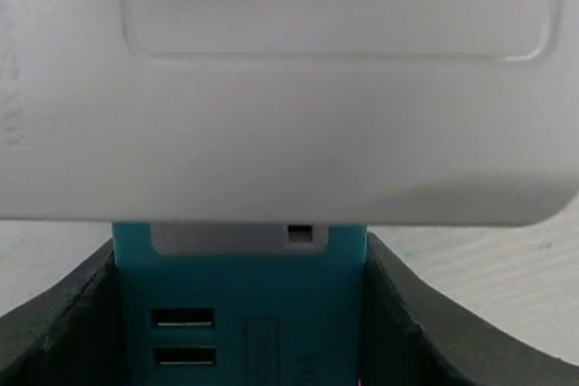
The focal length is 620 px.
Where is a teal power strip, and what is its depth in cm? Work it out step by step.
Location: (240, 340)
Opposite edges: (129, 357), (358, 358)
Span in pixels = √((358 − 129)² + (358 − 357)²) = 229 px
Actual span ≈ 4.5 cm
Depth = focal length × actual span / span in pixels = 620 × 4.5 / 229 = 12.2 cm
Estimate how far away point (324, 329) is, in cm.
12.1
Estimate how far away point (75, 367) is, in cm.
9.3
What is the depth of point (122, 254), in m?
0.117
